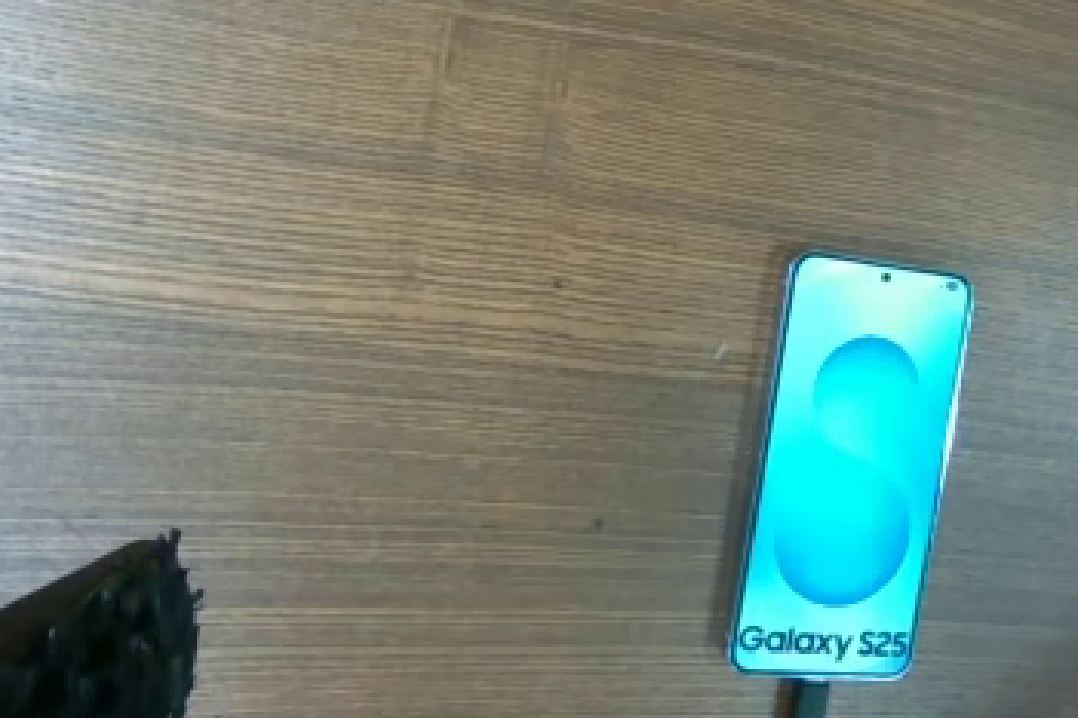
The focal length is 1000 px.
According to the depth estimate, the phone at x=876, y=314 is 34 centimetres from the camera.
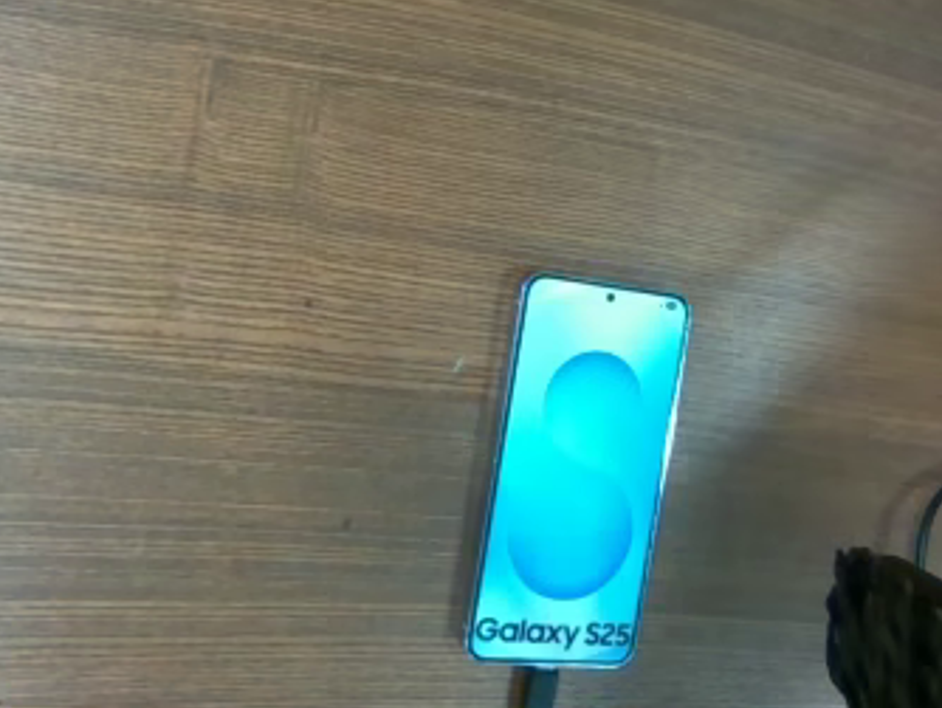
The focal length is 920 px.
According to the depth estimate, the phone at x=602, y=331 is 34 centimetres from the camera.
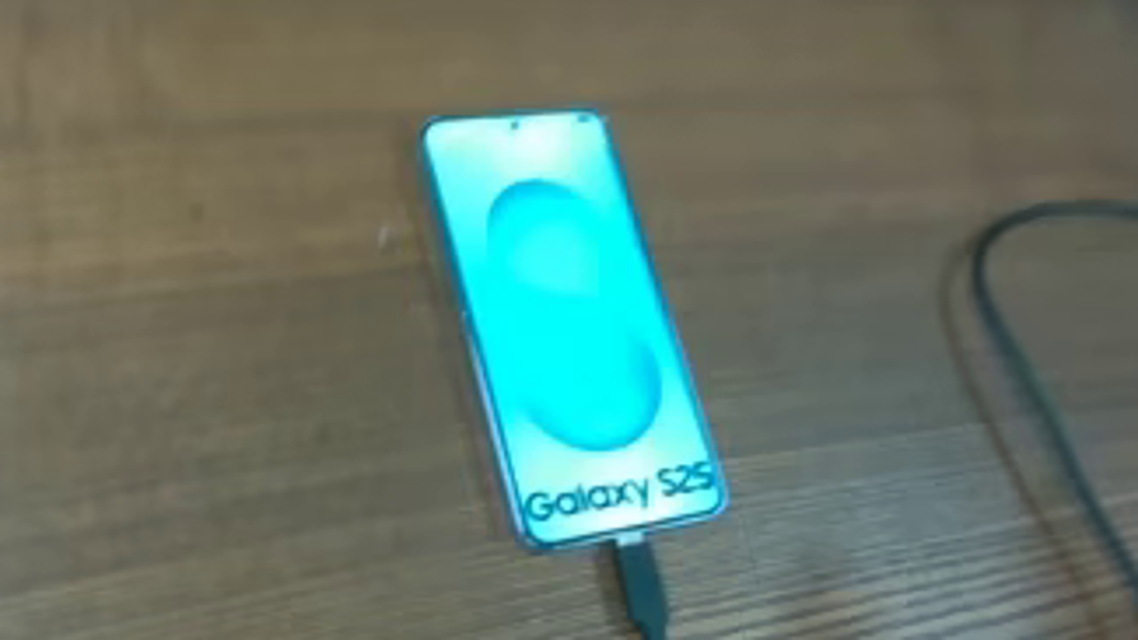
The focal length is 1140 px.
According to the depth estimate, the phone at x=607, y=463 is 35 centimetres from the camera.
